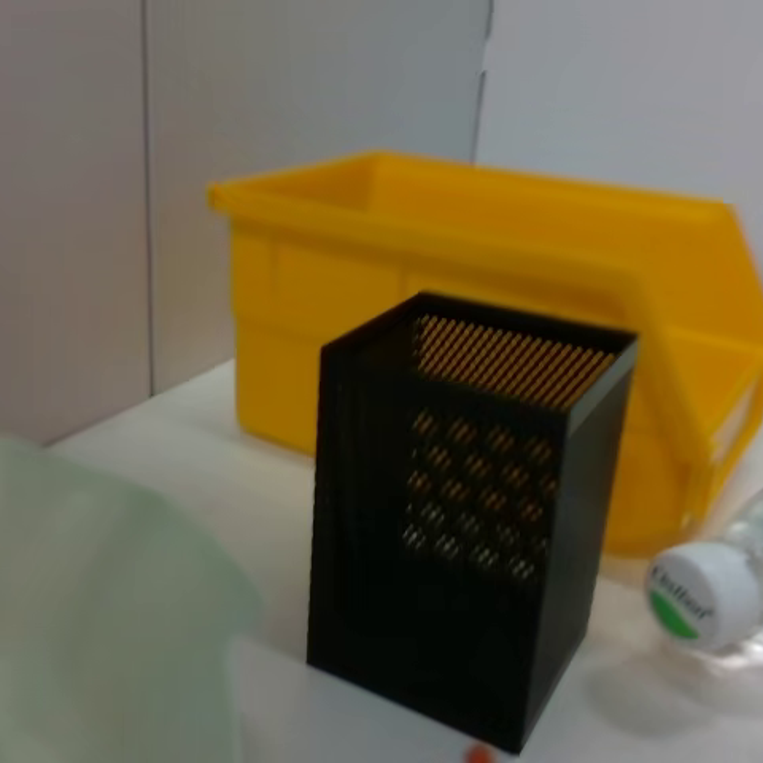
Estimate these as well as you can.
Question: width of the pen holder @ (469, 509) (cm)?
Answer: 9.3 centimetres

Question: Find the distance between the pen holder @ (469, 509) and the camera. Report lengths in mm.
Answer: 257 millimetres

